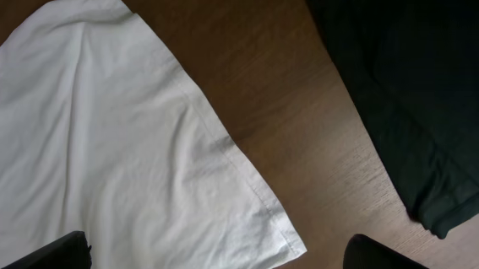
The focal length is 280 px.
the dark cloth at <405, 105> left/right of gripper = right
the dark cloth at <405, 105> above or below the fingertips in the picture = above
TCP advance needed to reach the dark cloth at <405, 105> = 10.2 in
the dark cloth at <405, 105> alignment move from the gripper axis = right: 9.2 in, down: 0.9 in
